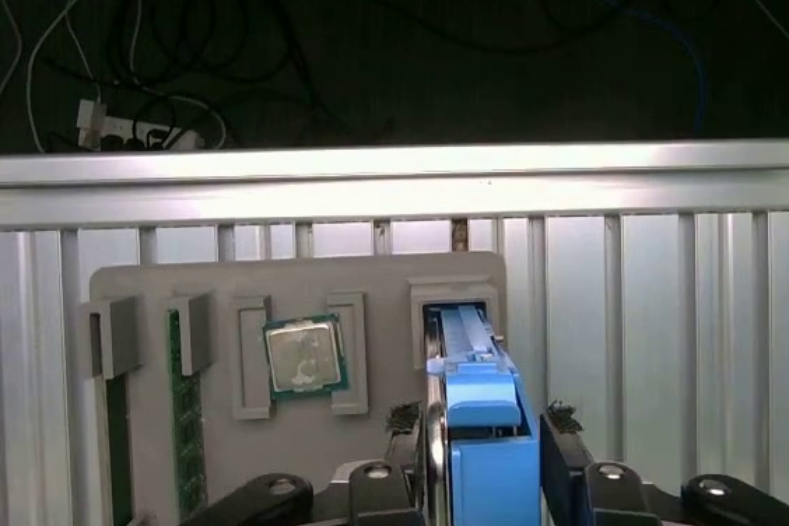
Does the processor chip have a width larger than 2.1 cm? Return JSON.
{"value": true}

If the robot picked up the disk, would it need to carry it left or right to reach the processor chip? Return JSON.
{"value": "left"}

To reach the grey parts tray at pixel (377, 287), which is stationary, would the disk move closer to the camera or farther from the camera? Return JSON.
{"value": "farther"}

